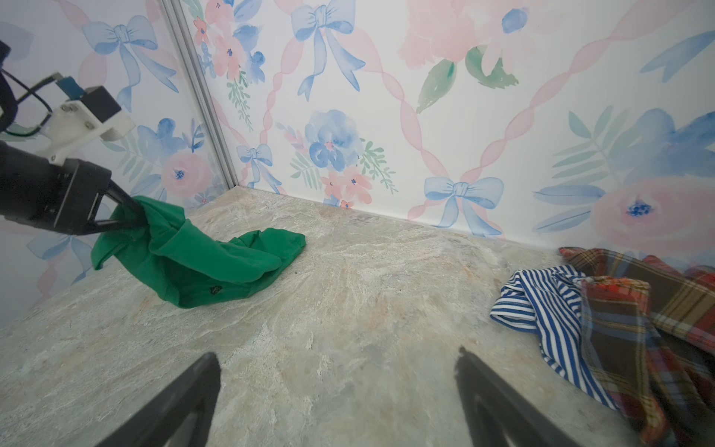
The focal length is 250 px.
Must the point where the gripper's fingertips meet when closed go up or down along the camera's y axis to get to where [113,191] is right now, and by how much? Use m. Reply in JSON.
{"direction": "up", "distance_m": 0.084}

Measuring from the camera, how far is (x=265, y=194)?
0.736m

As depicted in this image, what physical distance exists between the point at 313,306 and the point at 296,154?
40.1 cm

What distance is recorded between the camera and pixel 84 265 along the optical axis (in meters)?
0.561

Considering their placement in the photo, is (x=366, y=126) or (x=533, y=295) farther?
(x=366, y=126)

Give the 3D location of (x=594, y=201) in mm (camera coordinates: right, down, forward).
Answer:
(416, -32, 408)

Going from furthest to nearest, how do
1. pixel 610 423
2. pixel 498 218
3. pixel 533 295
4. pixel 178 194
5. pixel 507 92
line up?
1. pixel 178 194
2. pixel 498 218
3. pixel 507 92
4. pixel 533 295
5. pixel 610 423

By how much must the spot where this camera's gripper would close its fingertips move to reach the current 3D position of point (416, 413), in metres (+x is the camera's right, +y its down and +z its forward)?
(0.086, 0.147, 0.182)

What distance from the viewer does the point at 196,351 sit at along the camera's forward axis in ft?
1.191

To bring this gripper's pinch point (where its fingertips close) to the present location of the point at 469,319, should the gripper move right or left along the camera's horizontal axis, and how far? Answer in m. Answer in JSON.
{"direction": "right", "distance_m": 0.186}

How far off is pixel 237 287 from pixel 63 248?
0.426 m

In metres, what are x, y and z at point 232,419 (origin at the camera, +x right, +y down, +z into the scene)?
(-0.125, 0.214, 0.289)

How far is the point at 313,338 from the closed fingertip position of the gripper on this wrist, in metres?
0.288

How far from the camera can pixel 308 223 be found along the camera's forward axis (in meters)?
0.592

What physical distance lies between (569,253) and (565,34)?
303 millimetres

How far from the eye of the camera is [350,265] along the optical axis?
470mm

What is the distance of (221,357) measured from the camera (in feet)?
1.152

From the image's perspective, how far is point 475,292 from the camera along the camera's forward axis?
39.4cm

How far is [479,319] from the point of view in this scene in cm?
35.8

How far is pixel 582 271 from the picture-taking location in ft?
1.240

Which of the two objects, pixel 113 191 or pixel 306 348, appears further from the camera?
pixel 306 348

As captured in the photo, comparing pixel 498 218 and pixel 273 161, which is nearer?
pixel 498 218

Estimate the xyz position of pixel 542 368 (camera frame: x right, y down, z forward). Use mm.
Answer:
(244, 164, 300)

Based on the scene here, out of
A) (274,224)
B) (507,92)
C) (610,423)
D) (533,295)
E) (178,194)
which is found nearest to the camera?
(610,423)

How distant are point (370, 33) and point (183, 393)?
53.3 centimetres

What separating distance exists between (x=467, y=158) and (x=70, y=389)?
698 mm

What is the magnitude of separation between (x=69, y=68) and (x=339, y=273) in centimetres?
64.0
